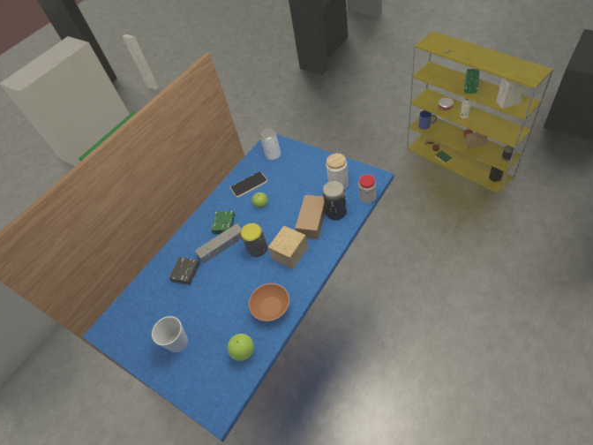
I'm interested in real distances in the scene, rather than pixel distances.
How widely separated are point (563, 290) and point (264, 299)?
1.683 m

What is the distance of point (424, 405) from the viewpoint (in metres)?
2.009

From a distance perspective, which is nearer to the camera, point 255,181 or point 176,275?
point 176,275

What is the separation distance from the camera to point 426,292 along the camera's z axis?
2341mm

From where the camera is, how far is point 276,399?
2.126 m

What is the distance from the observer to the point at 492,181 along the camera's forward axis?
8.877ft

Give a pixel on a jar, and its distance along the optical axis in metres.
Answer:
[334, 200], 1.494 metres

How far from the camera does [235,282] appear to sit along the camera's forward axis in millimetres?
1496

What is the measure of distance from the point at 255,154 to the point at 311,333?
1.007 metres

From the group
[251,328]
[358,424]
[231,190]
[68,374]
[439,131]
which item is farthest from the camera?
[439,131]

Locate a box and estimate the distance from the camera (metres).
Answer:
(222, 222), 1.629 metres

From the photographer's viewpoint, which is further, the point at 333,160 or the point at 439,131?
the point at 439,131

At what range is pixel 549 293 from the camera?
88.07 inches

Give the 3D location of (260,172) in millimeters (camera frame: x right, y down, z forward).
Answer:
(-146, -203, 1780)

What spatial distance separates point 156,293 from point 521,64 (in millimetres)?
1999

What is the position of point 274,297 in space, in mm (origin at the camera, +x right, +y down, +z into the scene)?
(-71, 247, 1432)

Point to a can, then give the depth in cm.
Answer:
[254,239], 145.9 cm

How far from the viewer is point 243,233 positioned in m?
1.476

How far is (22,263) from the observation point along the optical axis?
1418mm

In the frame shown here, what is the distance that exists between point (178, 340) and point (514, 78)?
192.1cm
